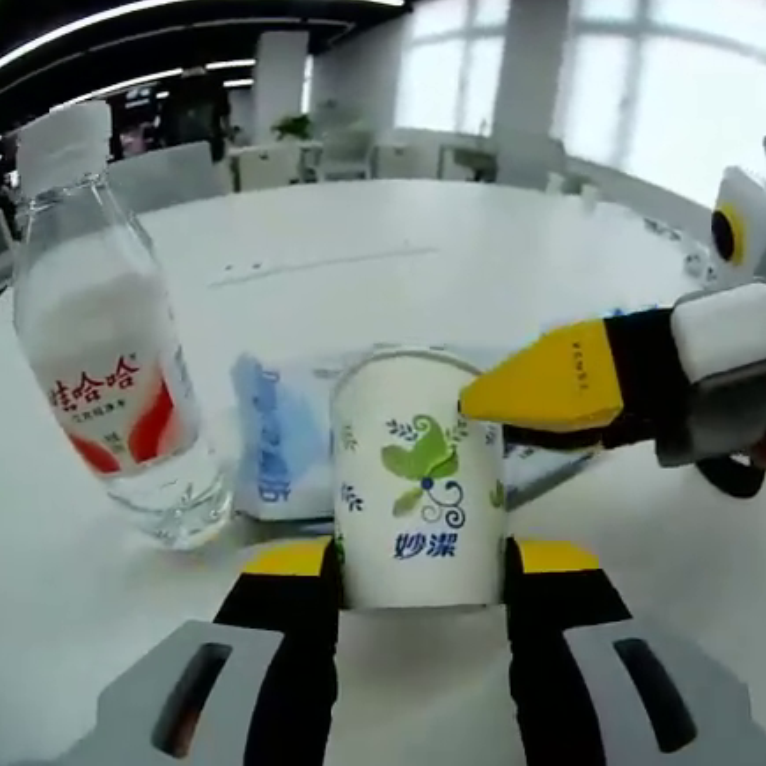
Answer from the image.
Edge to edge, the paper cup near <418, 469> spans 49 mm.
